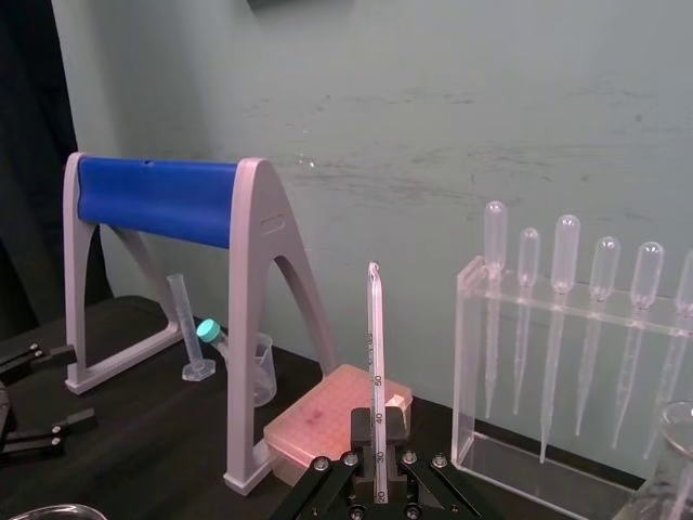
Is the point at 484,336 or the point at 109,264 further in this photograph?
the point at 109,264

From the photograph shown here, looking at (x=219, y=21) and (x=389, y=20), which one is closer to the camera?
(x=389, y=20)

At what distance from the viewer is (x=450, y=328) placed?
2.381 feet

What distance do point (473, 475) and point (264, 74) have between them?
2.330ft

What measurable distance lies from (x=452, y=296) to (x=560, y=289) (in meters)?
0.413

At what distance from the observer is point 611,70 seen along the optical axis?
476 mm

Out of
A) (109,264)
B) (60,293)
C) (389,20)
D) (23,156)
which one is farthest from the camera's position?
(109,264)

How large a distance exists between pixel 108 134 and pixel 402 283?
92.2 centimetres

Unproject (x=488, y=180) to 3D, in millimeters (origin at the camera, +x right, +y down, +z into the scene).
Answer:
(195, -122, 601)

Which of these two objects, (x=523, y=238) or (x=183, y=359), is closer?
(x=523, y=238)

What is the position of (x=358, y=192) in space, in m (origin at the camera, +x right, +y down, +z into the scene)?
(0.014, -0.129, 0.737)

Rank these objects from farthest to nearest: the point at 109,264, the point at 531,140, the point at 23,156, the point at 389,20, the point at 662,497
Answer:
the point at 109,264 > the point at 23,156 > the point at 389,20 > the point at 531,140 > the point at 662,497

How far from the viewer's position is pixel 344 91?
68.3cm

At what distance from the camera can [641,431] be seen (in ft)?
1.962

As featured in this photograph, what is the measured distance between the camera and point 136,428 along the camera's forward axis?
459 mm

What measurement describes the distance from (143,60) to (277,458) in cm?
93.9

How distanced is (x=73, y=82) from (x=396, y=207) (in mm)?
1019

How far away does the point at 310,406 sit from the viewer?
1.278ft

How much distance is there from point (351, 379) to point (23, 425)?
1.256 feet

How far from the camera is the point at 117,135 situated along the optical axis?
1118 millimetres

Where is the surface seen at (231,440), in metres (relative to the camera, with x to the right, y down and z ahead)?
(-0.102, 0.149, 0.363)

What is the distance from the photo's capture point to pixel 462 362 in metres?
0.335

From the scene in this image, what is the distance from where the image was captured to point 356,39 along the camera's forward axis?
0.640 meters
